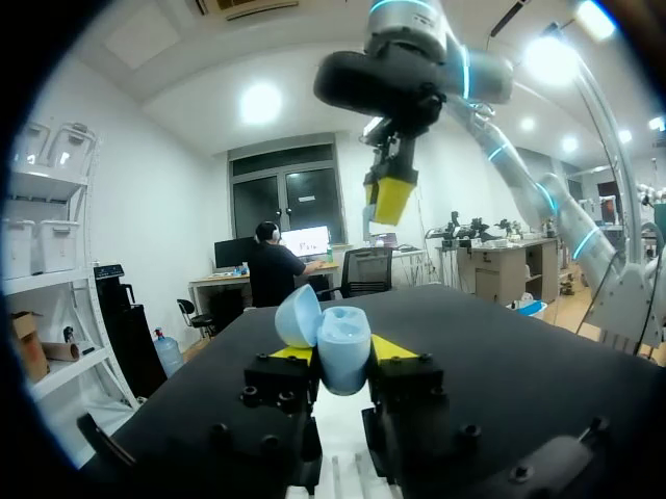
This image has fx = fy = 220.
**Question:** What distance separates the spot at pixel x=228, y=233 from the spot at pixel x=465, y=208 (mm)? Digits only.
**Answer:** 3372

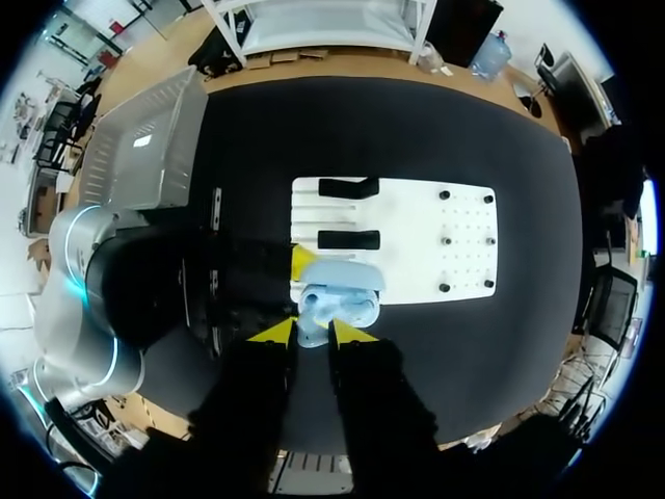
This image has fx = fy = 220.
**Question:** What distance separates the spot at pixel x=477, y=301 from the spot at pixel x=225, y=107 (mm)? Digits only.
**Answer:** 496

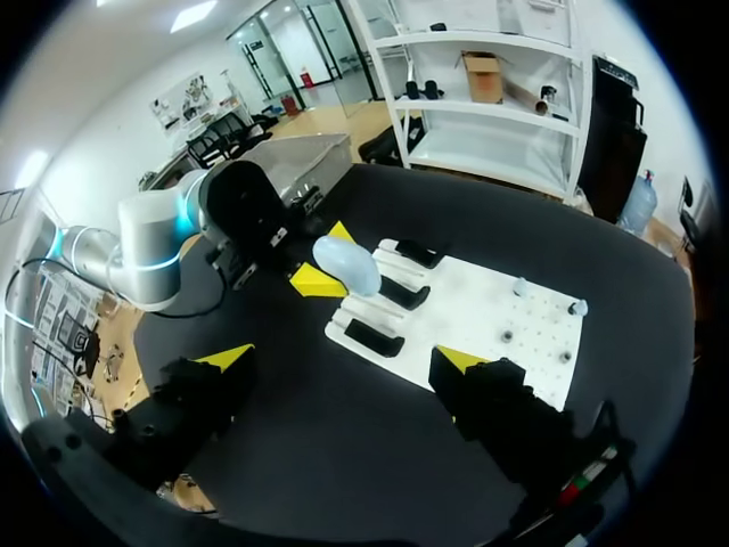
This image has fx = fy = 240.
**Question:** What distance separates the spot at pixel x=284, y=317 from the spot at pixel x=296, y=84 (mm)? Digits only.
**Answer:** 4705

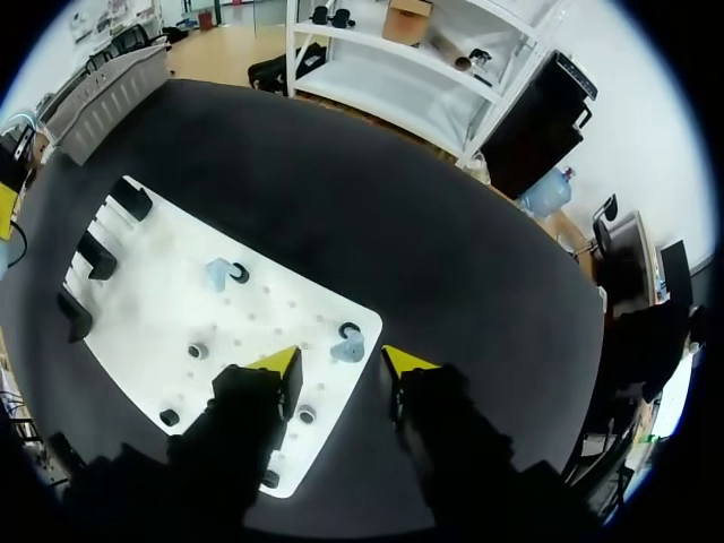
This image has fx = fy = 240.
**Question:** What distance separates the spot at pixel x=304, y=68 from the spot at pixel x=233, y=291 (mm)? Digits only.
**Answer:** 1651

